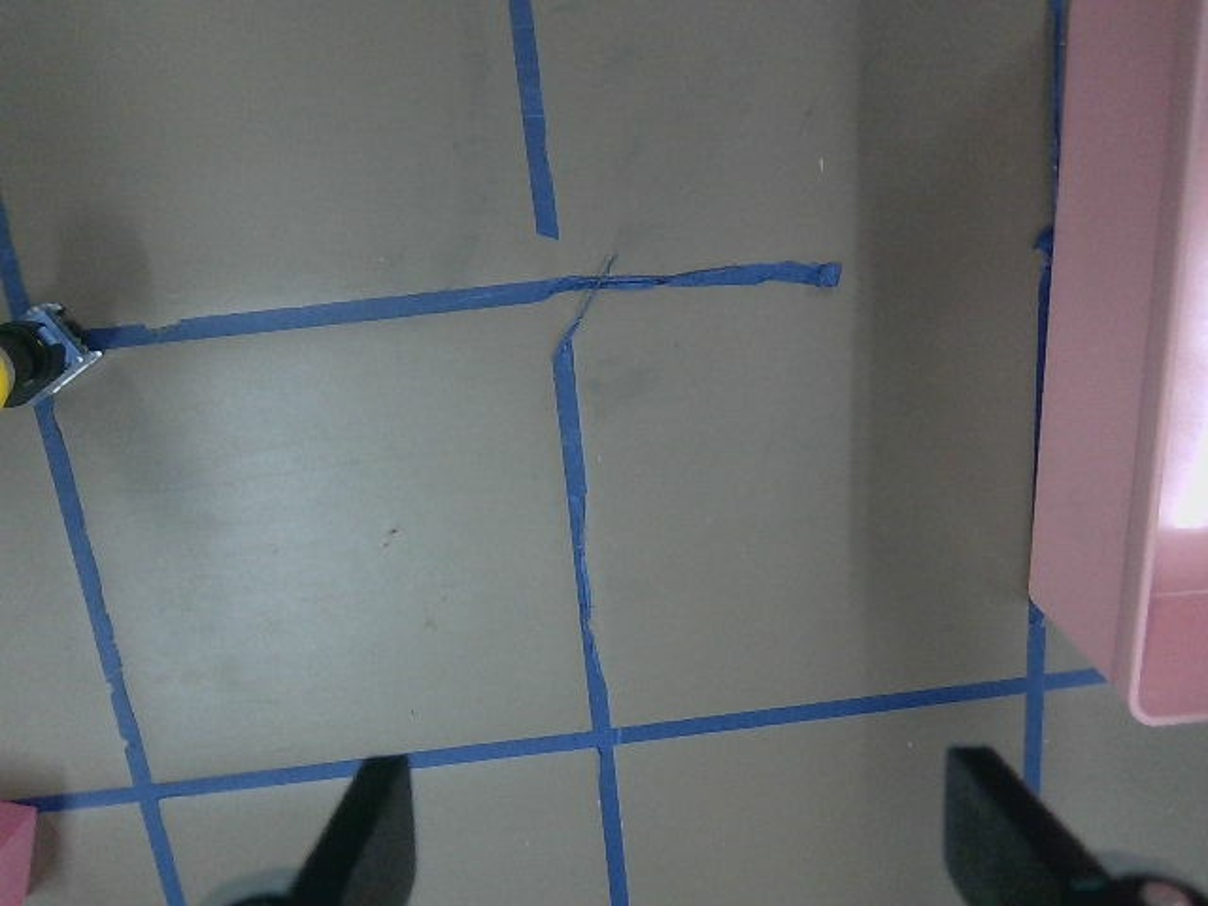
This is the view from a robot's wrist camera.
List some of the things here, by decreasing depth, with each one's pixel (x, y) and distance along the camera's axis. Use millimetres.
1. pink block: [17, 822]; 447 mm
2. yellow and black object: [42, 352]; 377 mm
3. pink block: [1120, 533]; 369 mm

